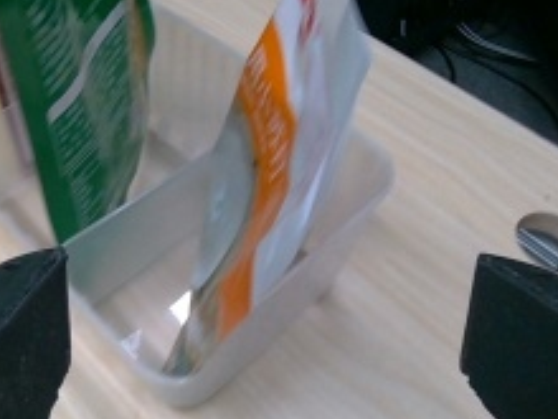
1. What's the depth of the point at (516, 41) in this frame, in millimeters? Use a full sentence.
In camera coordinates, the point at (516, 41) has a depth of 1727 millimeters.
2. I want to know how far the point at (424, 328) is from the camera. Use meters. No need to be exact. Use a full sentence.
The point at (424, 328) sits 0.31 meters from the camera.
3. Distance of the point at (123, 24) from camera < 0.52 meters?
Yes.
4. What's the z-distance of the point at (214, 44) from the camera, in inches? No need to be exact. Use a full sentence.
The estimated depth of the point at (214, 44) from the camera is 12 inches.
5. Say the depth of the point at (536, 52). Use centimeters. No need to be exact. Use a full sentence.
The point at (536, 52) appears at a camera distance of 166 centimeters.
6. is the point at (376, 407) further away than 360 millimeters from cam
No.
